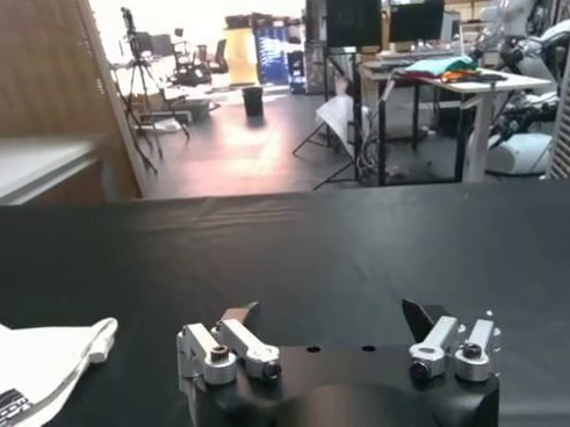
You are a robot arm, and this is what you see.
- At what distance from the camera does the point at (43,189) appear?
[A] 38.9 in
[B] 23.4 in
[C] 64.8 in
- A
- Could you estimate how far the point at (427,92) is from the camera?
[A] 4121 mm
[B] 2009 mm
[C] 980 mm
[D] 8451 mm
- A
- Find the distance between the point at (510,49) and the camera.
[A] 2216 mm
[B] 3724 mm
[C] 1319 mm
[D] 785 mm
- A
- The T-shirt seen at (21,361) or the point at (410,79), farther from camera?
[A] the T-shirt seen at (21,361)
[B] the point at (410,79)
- B
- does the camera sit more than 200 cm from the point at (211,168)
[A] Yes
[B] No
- A
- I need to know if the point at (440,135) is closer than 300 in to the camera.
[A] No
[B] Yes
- B
